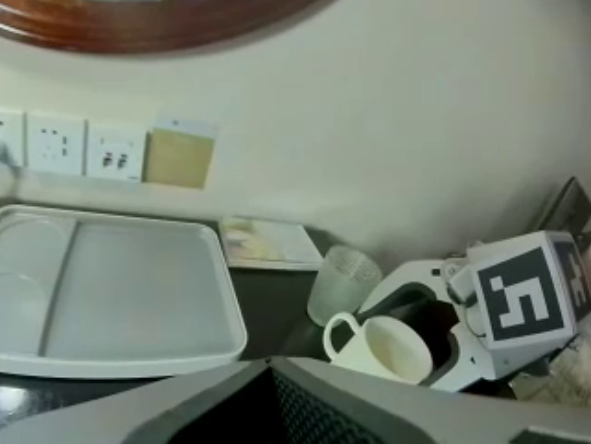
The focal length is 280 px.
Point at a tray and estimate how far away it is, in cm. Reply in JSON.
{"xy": [56, 293], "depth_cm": 25.1}
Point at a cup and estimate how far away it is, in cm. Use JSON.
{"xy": [345, 280], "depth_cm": 33.7}
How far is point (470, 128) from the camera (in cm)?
62.3
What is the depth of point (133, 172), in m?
0.42
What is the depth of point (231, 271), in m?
0.41
